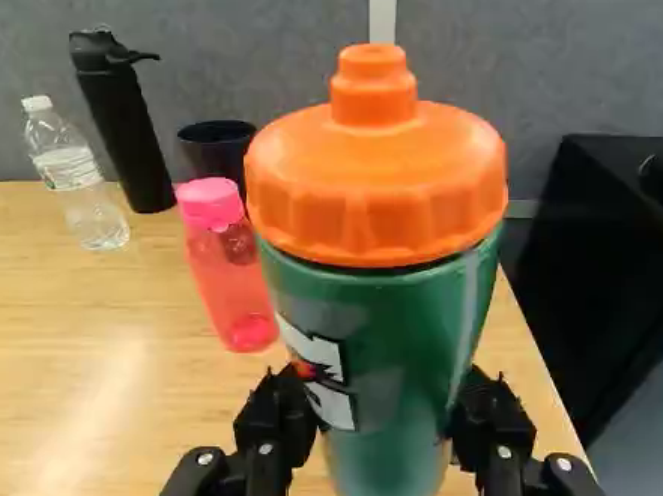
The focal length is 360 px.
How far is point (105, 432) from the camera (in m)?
0.325
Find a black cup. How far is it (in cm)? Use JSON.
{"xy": [214, 145], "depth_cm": 40.1}
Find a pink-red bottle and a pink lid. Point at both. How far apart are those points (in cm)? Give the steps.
Pink-red bottle: at (221, 245), depth ≈ 31.2 cm
Pink lid: at (211, 205), depth ≈ 29.0 cm
Difference across the image ≈ 2.9 cm
Depth difference = 31.2 − 29.0 = 2.2 cm
Distance = √(difference across the image² + depth difference²) = √(2.9² + 2.2²) = 3.6 cm
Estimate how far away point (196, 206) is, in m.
0.289
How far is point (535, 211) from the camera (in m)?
0.804
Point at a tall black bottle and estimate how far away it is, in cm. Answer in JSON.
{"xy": [104, 62], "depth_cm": 47.6}
